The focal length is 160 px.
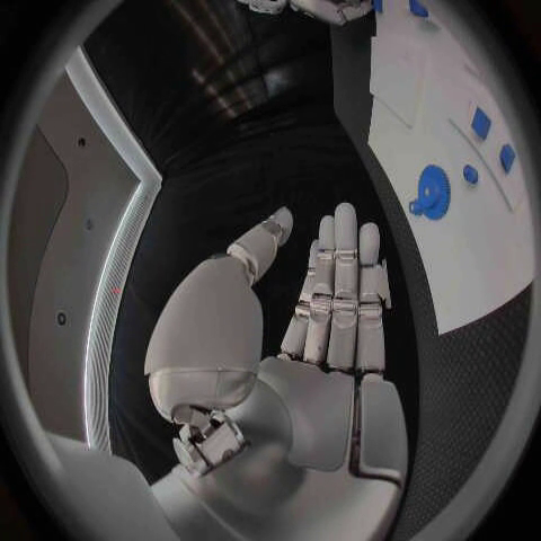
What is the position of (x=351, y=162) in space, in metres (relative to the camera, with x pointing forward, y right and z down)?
(0.646, 0.395, -0.436)

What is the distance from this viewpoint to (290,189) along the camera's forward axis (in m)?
0.725

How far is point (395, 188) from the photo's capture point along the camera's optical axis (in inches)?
8.86

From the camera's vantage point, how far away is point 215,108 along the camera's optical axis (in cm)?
81.9

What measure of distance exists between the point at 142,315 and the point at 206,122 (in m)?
1.286

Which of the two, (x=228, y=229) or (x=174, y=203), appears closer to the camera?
(x=228, y=229)

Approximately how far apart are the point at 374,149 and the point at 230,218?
717 millimetres

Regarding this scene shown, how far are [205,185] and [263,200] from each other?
1.755 ft

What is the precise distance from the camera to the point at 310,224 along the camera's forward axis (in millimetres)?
633

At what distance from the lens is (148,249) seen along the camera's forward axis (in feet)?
3.555

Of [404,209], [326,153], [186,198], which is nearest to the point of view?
[404,209]

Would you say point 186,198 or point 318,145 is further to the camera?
point 186,198

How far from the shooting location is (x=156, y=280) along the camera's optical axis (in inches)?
36.38

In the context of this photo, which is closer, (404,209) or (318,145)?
(404,209)

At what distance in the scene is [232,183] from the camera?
2.916 feet

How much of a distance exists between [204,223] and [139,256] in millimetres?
909

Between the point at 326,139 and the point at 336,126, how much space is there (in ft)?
0.421

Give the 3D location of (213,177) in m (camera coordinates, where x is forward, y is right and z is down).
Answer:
(0.984, -0.430, -0.538)

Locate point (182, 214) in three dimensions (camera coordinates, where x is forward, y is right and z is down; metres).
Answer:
(1.001, -0.682, -0.335)

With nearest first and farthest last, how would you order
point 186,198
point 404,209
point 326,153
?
point 404,209 < point 326,153 < point 186,198

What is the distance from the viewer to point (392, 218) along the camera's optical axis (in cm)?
24.7

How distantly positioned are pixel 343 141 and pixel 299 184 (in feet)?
1.172

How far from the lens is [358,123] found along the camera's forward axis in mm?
298
